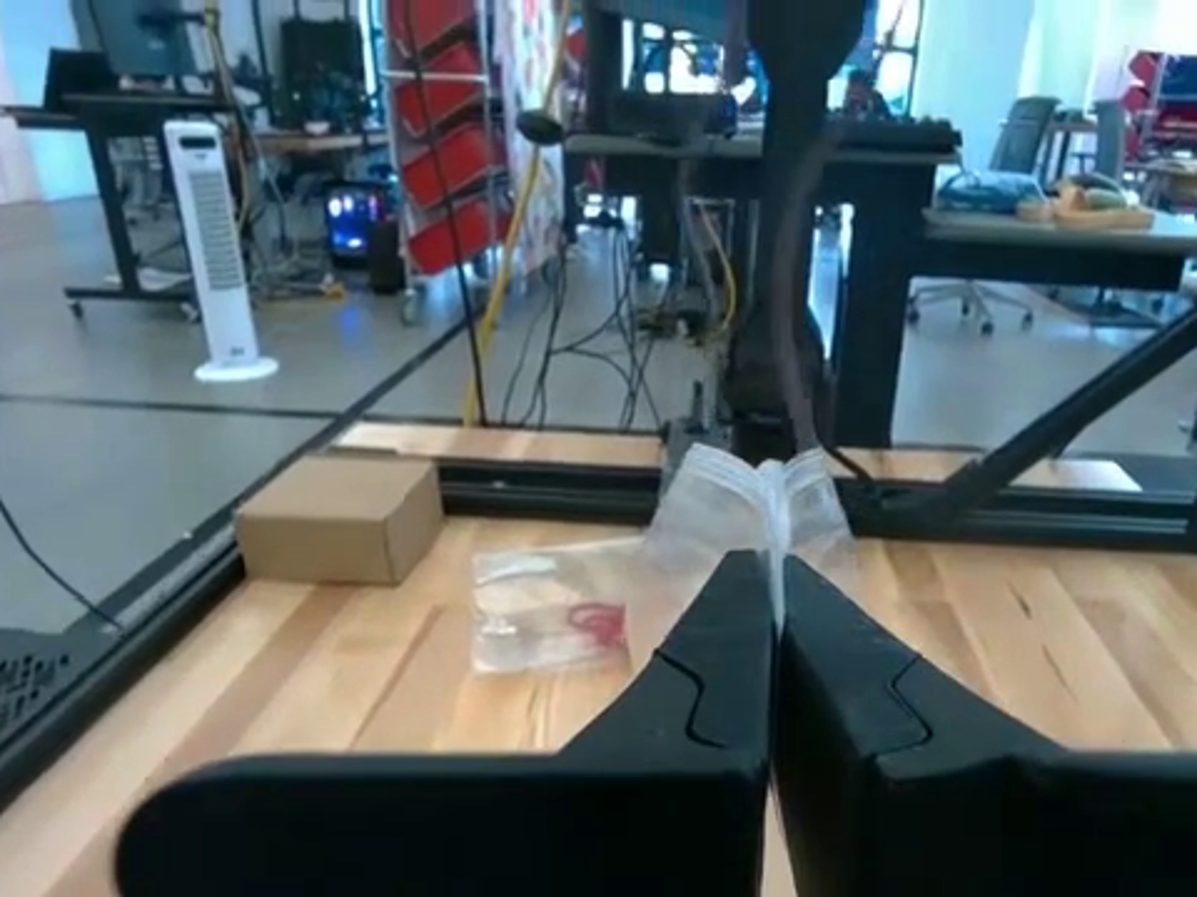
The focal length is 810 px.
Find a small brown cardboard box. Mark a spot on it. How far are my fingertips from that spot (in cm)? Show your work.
Where the fingertips would meet: pixel (764, 597), depth ≈ 11.0 cm
Small brown cardboard box: pixel (342, 522), depth ≈ 54.2 cm
Forward = object depth - fingertip depth = 54.2 - 11.0 = 43.2 cm
Right of the fingertips ≈ -24.4 cm
Down from the fingertips ≈ 2.5 cm
Straight-line distance = √(forward² + right² + down²) = √(43.2² + (-24.4)² + 2.5²) = 49.7 cm
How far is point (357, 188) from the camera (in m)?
4.429
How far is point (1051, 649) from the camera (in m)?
0.519
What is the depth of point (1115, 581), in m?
0.596
